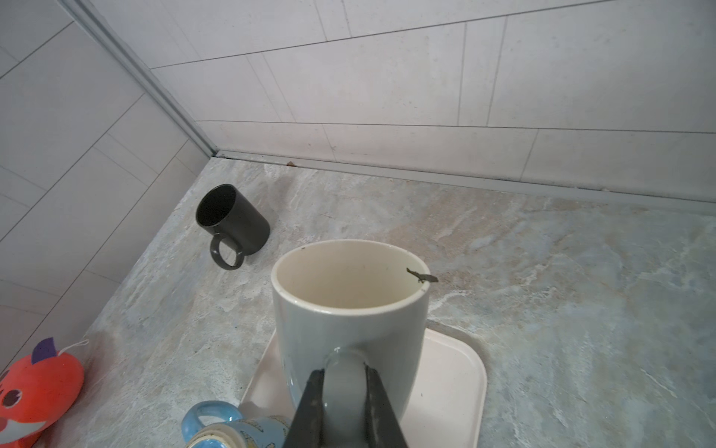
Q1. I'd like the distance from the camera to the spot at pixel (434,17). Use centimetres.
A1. The depth is 27.2 cm.

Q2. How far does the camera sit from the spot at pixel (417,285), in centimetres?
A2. 12.5 cm, roughly.

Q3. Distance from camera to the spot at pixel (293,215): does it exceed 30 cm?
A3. Yes

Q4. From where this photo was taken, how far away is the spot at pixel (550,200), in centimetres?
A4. Close to 34.4 cm.

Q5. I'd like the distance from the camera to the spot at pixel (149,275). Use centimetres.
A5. About 52.8 cm from the camera.

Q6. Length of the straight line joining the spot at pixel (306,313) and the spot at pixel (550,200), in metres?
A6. Straight line: 0.394 m.

